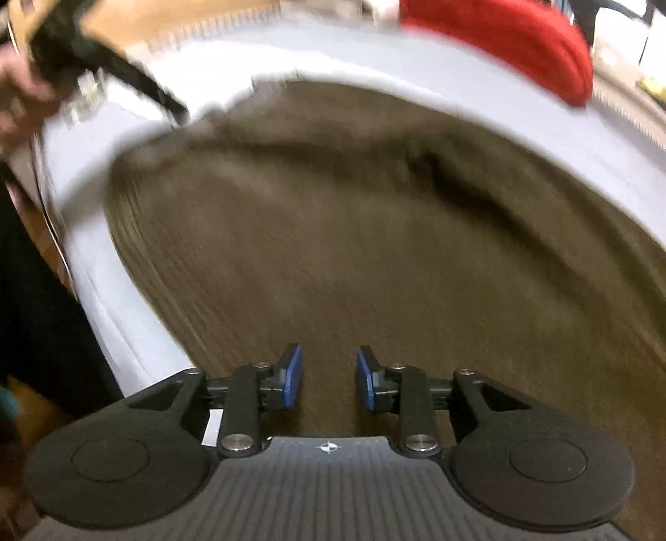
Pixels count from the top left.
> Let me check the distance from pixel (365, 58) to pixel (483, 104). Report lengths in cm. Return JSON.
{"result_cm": 29.0}
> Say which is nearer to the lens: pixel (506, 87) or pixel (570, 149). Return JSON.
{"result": "pixel (570, 149)"}
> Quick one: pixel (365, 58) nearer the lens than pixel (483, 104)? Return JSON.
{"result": false}
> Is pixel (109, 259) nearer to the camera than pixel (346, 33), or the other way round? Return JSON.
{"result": "pixel (109, 259)"}
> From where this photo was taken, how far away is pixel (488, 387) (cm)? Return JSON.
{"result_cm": 8.0}
